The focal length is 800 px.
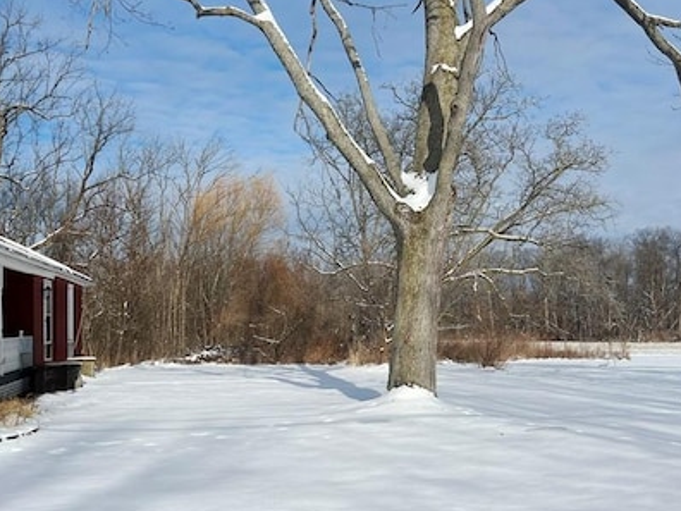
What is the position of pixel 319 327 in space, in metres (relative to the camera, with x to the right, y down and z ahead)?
(-0.85, 2.85, 31.24)

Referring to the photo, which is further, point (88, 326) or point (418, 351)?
point (88, 326)

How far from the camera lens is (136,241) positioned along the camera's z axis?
3295 cm

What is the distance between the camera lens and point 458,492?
6.58 metres

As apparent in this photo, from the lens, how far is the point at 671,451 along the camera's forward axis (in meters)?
8.28

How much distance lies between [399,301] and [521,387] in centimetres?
675

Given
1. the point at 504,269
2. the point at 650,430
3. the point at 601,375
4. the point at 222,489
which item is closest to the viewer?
the point at 222,489

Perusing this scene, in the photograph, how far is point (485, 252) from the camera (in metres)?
31.9

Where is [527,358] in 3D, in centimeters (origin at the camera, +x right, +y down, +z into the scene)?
(723, 404, 3159)

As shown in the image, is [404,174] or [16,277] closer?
[404,174]

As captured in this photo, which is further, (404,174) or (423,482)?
(404,174)

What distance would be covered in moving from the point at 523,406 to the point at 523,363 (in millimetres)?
16608

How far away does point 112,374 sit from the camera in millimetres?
25103

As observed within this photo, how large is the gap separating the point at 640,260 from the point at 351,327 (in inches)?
1825

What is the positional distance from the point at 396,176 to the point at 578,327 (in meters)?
53.1

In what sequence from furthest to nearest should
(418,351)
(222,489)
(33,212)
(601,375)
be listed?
1. (33,212)
2. (601,375)
3. (418,351)
4. (222,489)

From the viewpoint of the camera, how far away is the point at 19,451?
29.6ft

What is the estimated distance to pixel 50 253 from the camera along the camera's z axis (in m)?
32.2

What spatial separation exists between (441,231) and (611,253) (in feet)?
204

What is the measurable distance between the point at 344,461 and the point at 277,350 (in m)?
22.7

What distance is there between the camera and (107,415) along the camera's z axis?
12.9 m

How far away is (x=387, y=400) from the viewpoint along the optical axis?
38.5 feet

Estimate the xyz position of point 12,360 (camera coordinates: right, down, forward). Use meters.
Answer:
(-7.01, 2.24, 16.48)
